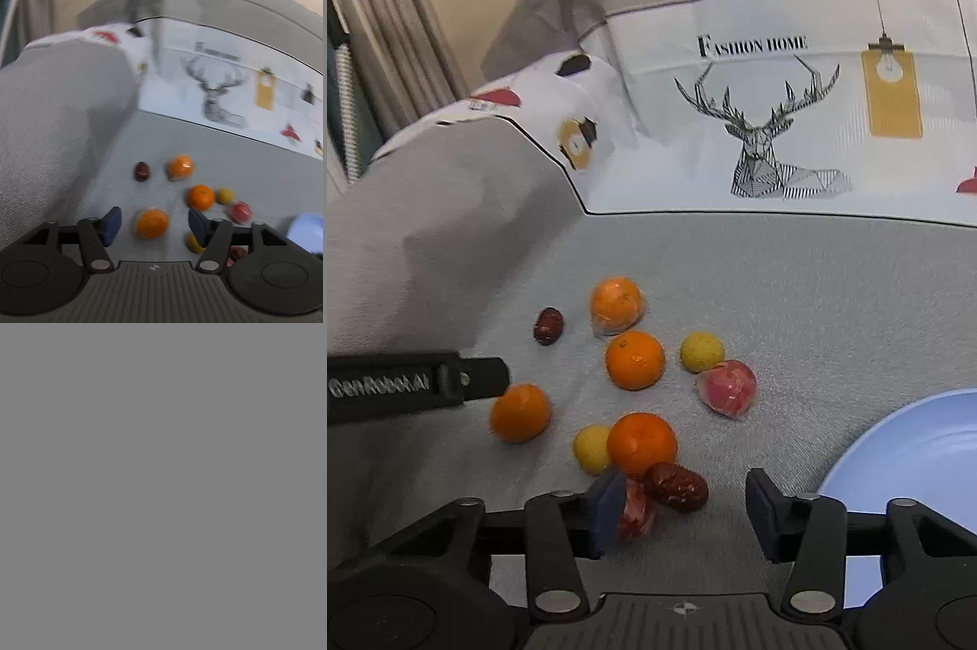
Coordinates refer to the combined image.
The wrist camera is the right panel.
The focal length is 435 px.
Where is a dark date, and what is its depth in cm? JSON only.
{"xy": [676, 486], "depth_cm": 20.6}
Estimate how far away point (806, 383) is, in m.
0.253
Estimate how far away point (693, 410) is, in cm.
25.9
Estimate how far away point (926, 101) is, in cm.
34.0
